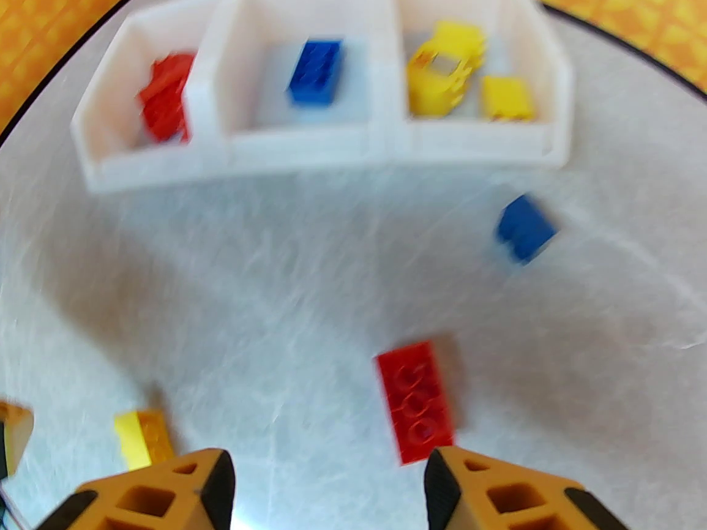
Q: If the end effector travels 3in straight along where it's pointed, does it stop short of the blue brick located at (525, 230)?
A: Yes
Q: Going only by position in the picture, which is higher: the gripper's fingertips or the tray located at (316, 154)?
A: The tray located at (316, 154)
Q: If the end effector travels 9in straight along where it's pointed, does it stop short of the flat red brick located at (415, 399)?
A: No
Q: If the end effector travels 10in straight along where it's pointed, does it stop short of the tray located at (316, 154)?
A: No
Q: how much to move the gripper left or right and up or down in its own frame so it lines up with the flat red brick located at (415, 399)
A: Right by 5.1cm, then down by 8.4cm
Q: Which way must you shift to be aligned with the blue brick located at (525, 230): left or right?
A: Right
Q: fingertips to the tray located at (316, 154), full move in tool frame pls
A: Left by 0.4cm, then up by 2.0cm, then forward by 20.2cm
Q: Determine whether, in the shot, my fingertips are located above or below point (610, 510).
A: Above
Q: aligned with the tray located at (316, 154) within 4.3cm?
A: Yes
